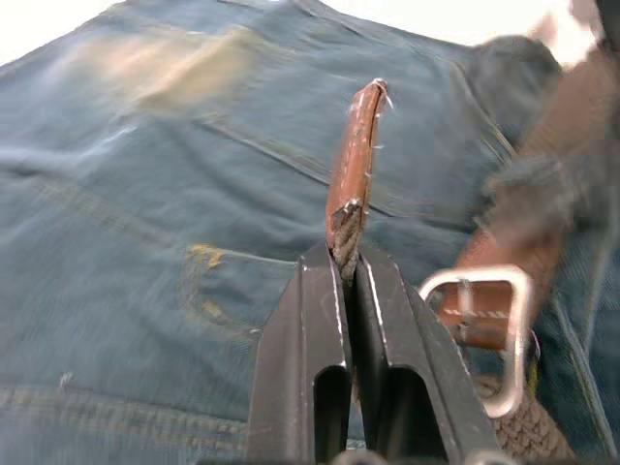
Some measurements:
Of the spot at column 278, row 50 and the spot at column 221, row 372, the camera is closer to the spot at column 221, row 372.
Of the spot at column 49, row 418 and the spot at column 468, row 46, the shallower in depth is the spot at column 49, row 418.
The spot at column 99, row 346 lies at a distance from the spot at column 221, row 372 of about 6.2 centimeters.
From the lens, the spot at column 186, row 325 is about 17.5 centimeters away.
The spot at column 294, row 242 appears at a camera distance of 20.0 centimeters.
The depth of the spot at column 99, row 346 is 17.6 centimeters.
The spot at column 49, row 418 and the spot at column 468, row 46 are 35.7 centimeters apart.
